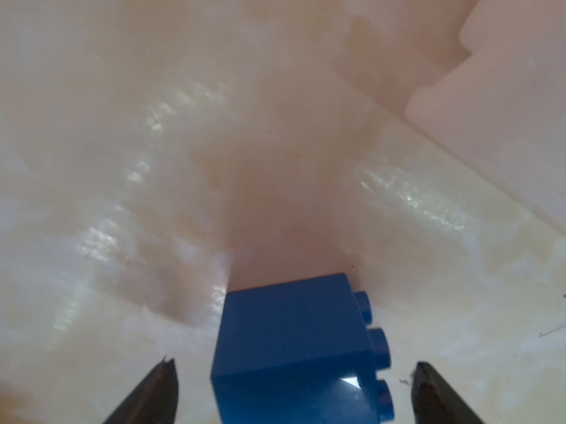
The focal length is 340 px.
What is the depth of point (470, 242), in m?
0.11
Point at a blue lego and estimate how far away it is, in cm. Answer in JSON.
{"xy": [302, 398], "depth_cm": 8.2}
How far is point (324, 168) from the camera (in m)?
0.10
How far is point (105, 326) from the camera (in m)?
0.11
